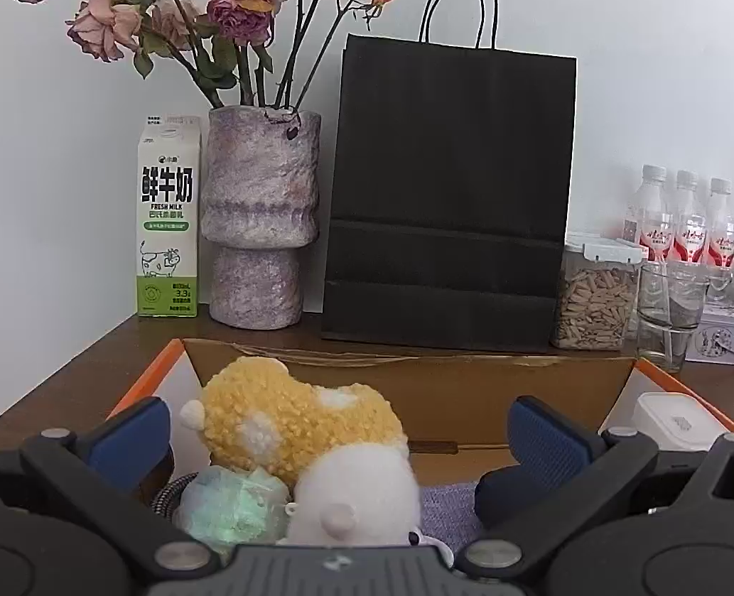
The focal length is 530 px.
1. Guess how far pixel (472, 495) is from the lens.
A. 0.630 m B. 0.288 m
B
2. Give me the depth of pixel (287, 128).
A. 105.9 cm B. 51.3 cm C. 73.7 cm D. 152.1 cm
B
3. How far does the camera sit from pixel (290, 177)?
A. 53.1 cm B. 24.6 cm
A
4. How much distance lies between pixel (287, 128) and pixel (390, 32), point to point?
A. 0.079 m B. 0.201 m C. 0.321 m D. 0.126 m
B
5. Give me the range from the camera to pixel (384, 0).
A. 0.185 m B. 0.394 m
B
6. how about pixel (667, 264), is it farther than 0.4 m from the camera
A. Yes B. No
A
